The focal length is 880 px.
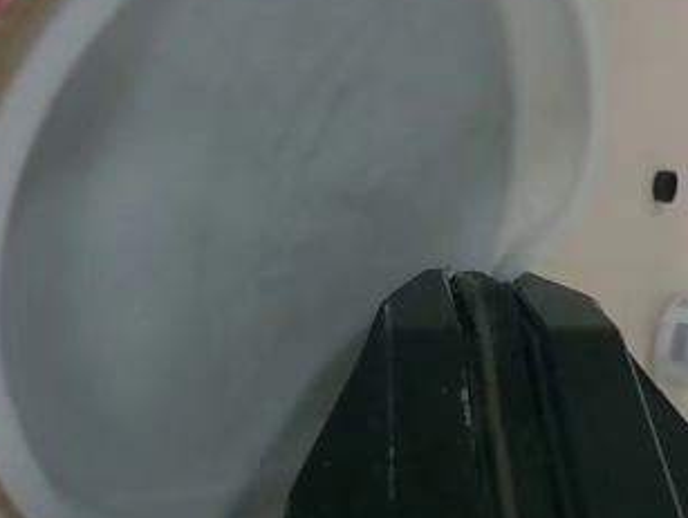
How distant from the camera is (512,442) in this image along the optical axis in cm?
6.6

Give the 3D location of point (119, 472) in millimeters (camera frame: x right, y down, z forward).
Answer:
(-21, 20, 85)

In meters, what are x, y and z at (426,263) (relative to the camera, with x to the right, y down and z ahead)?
(0.010, 0.000, 0.105)

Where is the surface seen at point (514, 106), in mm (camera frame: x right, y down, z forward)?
(20, -18, 100)

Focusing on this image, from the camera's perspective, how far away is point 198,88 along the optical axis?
87 millimetres

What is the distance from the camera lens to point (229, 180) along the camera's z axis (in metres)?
0.094

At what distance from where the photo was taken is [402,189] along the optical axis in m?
0.102

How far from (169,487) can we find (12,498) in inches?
0.81

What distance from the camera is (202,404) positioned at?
94 mm

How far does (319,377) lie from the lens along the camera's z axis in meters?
0.101

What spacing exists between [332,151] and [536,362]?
37 millimetres

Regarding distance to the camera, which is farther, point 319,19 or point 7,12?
point 319,19

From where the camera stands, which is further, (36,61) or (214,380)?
(214,380)

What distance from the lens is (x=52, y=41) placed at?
0.201 feet

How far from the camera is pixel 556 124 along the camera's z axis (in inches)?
4.01

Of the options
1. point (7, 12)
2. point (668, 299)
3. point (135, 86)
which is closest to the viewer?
point (7, 12)

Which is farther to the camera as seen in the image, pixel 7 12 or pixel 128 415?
pixel 128 415

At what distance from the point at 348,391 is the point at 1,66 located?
3.7 centimetres

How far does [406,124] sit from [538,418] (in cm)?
4.3

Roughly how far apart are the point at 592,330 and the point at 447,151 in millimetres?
35

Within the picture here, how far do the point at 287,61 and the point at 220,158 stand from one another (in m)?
0.012

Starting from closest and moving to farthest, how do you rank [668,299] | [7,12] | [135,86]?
1. [7,12]
2. [135,86]
3. [668,299]

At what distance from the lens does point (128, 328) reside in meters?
0.090
